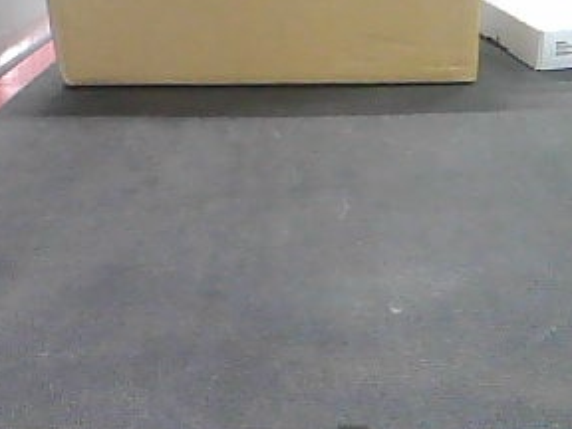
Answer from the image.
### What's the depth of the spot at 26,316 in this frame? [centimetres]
It's roughly 57 cm from the lens.

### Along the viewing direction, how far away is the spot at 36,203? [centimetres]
Approximately 75 cm.

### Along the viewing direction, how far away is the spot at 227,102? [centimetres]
About 102 cm from the camera.

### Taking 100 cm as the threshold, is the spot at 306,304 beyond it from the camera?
No.

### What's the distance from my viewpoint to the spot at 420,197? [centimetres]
It's 73 cm away.

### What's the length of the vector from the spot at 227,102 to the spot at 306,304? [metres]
Estimated: 0.49 m.

